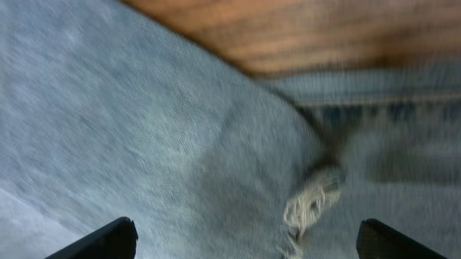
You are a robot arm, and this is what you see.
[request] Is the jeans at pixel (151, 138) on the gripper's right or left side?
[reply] Left, as far as I can tell.
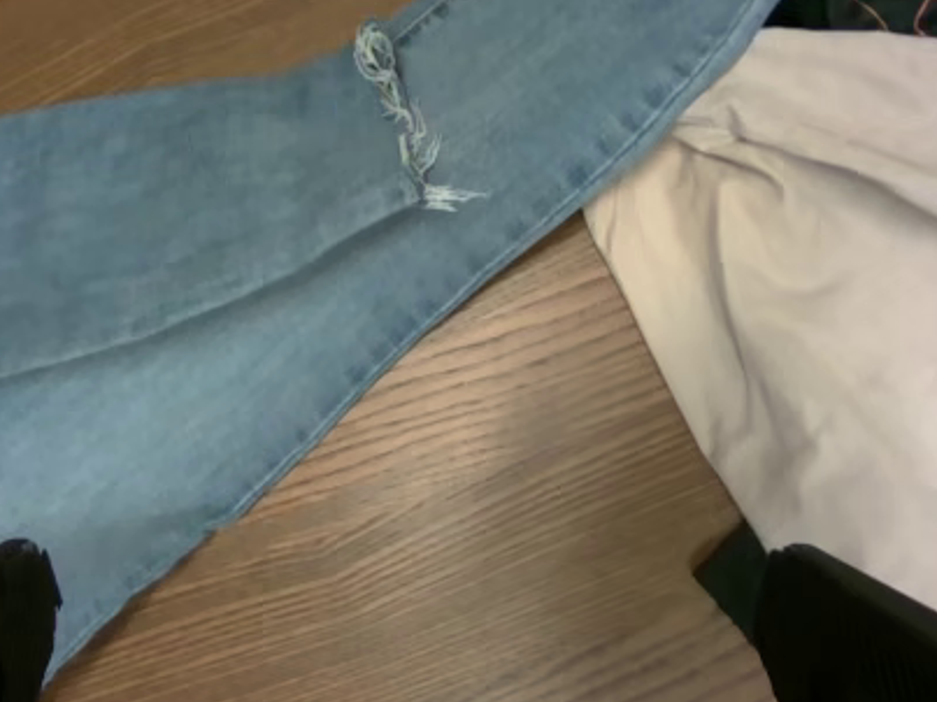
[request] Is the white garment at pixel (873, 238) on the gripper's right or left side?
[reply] Right, as far as I can tell.
